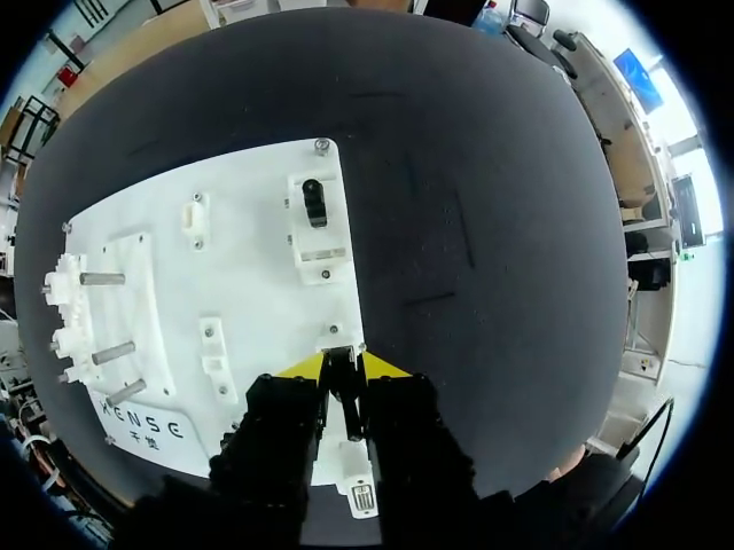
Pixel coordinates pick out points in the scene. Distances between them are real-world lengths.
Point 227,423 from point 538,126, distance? Somewhere around 404 mm.
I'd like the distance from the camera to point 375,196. Its depth is about 153 mm.
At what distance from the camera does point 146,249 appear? Around 121 mm.
